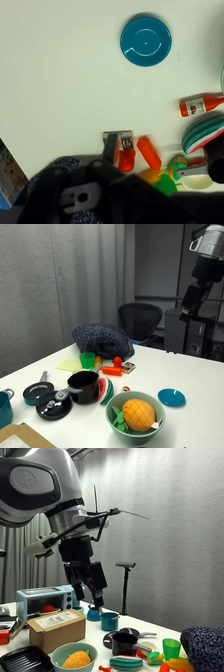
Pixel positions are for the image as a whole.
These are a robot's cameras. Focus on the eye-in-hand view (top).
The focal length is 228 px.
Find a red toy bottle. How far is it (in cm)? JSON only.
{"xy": [202, 105], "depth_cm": 49.3}
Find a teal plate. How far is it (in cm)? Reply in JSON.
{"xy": [145, 42], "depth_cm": 44.8}
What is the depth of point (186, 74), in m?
0.487
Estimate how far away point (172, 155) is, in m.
0.619
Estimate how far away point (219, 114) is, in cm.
53.7
